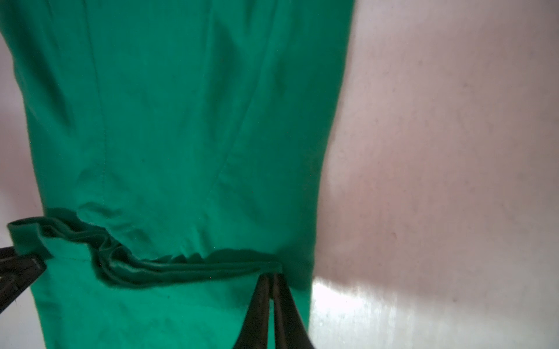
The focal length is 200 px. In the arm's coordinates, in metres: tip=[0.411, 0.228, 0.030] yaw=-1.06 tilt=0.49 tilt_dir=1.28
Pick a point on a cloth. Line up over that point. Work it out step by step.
Cloth: pixel (179, 98)
Spot straight below the gripper: (275, 273)
Offset right in the picture ≈ -0.049 m
Offset up in the picture ≈ 0.085 m
Picture right, in the arm's axes = (cos(yaw), sin(yaw)) = (cos(-1.06), sin(-1.06)) = (0.489, -0.872)
Picture up, in the arm's axes = (-sin(yaw), cos(yaw)) = (0.872, 0.489)
Move = offset right × picture right + offset up × picture up = -0.049 × (0.489, -0.872) + 0.085 × (0.872, 0.489) = (0.050, 0.084) m
Target = tip + move = (0.411, 0.228) + (0.050, 0.084) = (0.461, 0.312) m
Length of the move = √(0.050² + 0.084²) = 0.098 m
Already lined up (within 0.02 m)? 0.098 ≥ 0.02, so no
